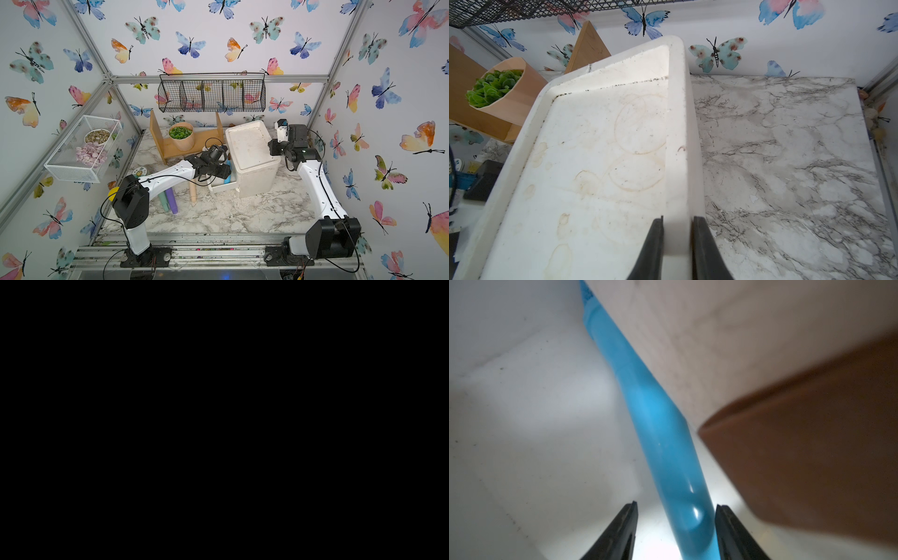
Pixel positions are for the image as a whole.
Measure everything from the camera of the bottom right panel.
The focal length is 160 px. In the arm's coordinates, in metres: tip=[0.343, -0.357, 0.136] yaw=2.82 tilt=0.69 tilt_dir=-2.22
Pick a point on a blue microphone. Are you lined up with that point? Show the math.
Blue microphone: at (663, 437)
Where the gripper would land if it went straight down: (676, 511)
Error right in the image ≈ -0.010 m
Error up in the image ≈ 0.041 m
Image right, in the arm's axes = (cos(yaw), sin(yaw)) = (cos(2.82), sin(2.82)) = (-0.949, 0.316)
Image up, in the arm's axes = (-sin(yaw), cos(yaw)) = (-0.316, -0.949)
Move = error right * image right + error up * image up = -0.010 * (-0.949, 0.316) + 0.041 * (-0.316, -0.949) = (-0.003, -0.042) m
New position = tip + move = (0.343, -0.357) + (-0.003, -0.042) = (0.340, -0.399) m
Distance to move = sqrt((-0.003)^2 + (-0.042)^2) = 0.042 m
Lined up (within 0.02 m)? 0.042 >= 0.02, so no
